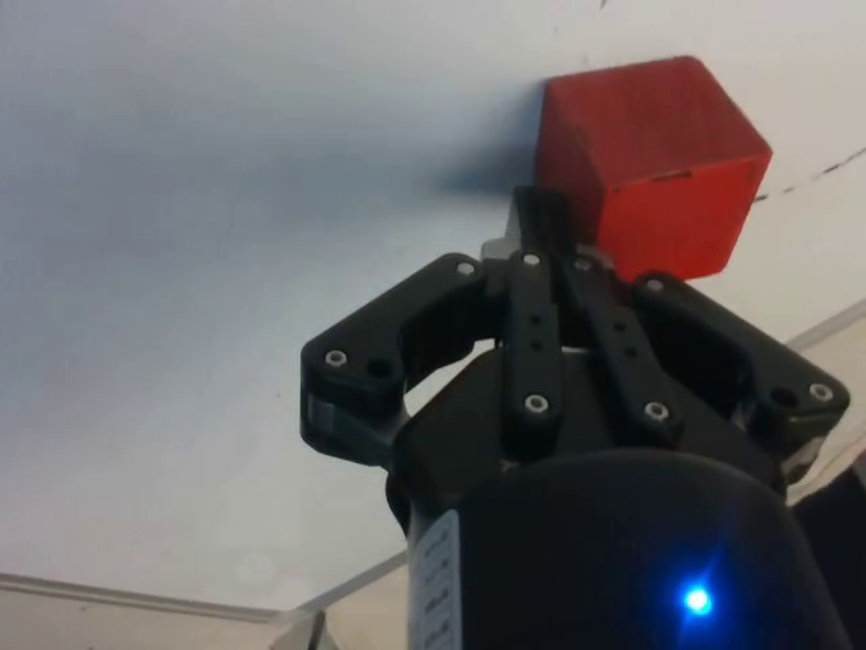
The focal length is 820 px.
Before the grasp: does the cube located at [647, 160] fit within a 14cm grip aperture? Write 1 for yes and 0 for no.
1
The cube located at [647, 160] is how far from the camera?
22.0cm.
